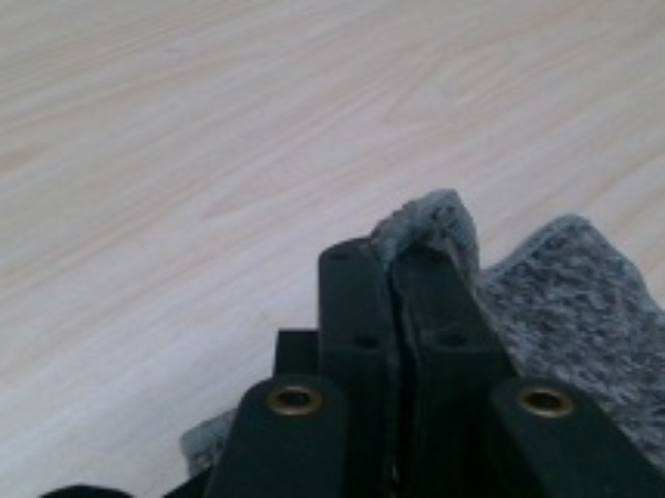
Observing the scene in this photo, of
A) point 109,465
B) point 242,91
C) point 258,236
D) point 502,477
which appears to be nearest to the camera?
point 502,477

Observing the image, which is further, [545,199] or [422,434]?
[545,199]

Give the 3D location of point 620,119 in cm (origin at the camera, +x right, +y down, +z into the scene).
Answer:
(10.4, -4.7, 24.4)

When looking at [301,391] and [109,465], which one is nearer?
[301,391]

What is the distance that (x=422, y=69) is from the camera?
0.253 meters

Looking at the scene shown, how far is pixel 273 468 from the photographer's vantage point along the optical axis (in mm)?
63

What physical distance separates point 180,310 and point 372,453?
4.96 inches

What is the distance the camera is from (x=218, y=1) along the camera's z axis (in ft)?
0.886

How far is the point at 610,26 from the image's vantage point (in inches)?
10.63

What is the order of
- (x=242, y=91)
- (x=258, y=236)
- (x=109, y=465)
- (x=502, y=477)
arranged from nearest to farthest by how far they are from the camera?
(x=502, y=477)
(x=109, y=465)
(x=258, y=236)
(x=242, y=91)

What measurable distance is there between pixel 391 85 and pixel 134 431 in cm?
15.0

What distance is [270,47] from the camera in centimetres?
25.7

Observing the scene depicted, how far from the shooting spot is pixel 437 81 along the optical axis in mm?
251

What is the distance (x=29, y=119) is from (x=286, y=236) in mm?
103

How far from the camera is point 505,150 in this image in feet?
0.769

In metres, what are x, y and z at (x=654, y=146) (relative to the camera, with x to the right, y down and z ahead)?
(0.113, -0.036, 0.237)

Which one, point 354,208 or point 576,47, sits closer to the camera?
point 354,208

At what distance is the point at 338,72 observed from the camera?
25.1 cm

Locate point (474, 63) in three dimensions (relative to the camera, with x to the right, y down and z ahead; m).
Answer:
(0.054, -0.070, 0.256)

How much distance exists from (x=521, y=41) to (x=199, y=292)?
0.159m

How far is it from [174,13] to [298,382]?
225 mm

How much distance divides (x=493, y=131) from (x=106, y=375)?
0.498 ft

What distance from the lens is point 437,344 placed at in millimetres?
83
